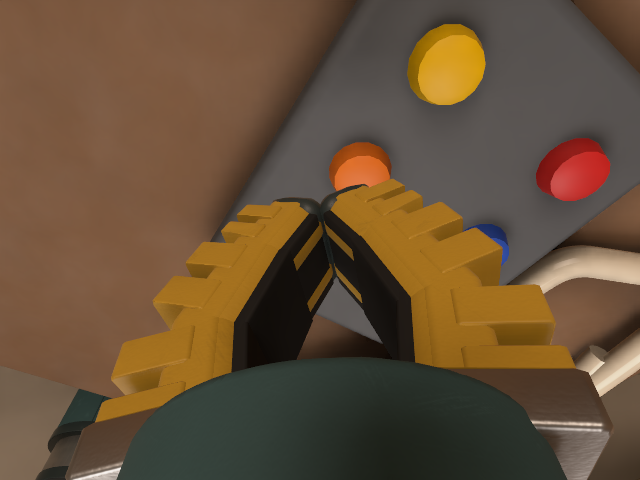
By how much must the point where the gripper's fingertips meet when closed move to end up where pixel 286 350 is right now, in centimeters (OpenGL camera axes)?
(-1.2, -2.6, 1.9)

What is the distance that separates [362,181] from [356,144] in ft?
0.061

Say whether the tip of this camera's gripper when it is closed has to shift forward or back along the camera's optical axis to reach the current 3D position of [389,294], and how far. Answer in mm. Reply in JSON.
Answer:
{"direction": "back", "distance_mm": 39}

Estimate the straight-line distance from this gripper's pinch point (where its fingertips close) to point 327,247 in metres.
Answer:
0.001

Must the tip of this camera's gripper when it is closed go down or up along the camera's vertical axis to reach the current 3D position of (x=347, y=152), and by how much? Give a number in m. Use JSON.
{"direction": "up", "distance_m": 0.046}

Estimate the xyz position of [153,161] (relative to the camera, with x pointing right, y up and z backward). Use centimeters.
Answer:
(-9.9, 4.7, -22.4)

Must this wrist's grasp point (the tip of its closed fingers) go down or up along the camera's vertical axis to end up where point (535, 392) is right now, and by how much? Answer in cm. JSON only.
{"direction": "down", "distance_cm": 1.8}

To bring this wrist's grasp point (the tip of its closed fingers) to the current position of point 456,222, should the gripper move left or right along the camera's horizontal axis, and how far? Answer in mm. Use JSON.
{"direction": "right", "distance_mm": 30}

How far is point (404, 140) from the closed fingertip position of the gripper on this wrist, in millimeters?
96

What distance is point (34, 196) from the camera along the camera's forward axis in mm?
238

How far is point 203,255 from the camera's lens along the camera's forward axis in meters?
0.098

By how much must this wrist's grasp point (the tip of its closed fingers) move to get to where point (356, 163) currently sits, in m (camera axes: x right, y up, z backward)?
(0.015, 0.040, -0.064)

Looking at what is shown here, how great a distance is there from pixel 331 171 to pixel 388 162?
1.15 inches

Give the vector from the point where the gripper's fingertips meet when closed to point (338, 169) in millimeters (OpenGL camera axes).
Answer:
(6, 38, -67)

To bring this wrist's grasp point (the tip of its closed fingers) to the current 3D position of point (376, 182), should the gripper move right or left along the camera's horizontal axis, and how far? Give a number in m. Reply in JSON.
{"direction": "right", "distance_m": 0.025}

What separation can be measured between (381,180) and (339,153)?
0.083 ft

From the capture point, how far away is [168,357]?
7.3 centimetres

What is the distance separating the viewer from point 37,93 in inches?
7.89

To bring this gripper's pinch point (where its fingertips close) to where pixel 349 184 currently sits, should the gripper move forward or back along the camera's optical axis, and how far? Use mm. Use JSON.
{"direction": "forward", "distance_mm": 70}

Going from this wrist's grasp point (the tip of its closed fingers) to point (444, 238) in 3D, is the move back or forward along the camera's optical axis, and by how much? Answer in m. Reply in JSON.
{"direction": "back", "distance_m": 0.027}
